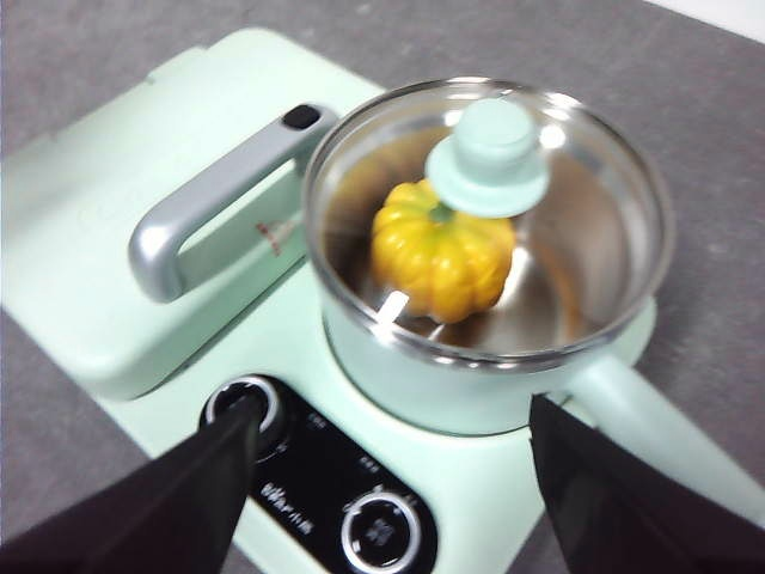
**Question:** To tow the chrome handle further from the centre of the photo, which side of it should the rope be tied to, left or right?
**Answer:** left

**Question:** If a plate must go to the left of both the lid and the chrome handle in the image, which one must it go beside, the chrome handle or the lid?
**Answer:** the chrome handle

